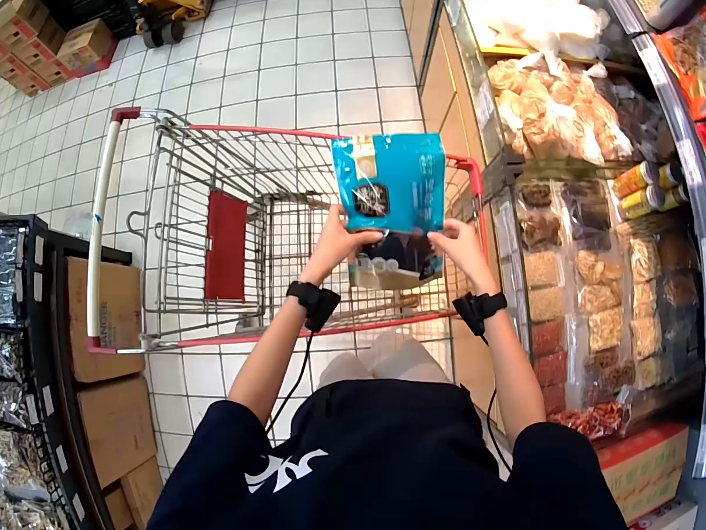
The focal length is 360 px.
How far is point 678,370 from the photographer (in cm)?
67.6

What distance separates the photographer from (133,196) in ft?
5.476

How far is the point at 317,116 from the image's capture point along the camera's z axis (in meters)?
1.653

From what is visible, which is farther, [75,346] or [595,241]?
[75,346]

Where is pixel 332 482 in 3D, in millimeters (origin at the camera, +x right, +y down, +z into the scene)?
(-20, 197, 282)

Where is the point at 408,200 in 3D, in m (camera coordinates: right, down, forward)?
(0.090, -0.105, 0.577)

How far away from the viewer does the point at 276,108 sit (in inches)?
66.62

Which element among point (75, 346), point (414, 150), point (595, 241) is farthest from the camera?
point (75, 346)

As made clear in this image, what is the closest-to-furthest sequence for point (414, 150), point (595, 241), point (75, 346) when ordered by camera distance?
point (414, 150), point (595, 241), point (75, 346)

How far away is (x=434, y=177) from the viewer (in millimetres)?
581

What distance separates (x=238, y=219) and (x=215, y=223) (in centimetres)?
9.8

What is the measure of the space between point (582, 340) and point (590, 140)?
483 millimetres

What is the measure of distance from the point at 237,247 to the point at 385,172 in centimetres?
50.5

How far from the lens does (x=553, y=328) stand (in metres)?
0.712

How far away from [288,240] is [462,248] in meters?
0.681

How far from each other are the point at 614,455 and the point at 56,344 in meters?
1.781

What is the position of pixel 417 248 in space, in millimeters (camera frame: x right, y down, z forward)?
(118, -30, 652)

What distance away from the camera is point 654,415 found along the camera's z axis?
0.639 m

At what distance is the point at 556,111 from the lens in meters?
0.670

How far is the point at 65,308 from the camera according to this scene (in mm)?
1017

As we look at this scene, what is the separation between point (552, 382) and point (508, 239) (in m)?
0.349

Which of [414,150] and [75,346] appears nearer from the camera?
[414,150]
